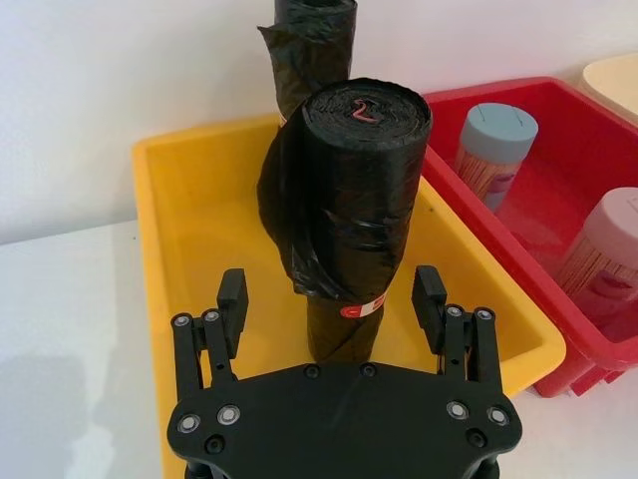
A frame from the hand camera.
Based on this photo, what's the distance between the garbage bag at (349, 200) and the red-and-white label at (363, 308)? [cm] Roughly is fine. 6
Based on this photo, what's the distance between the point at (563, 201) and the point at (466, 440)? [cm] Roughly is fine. 31
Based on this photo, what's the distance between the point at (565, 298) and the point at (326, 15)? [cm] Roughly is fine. 18
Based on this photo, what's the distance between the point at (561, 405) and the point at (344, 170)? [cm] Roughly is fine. 20
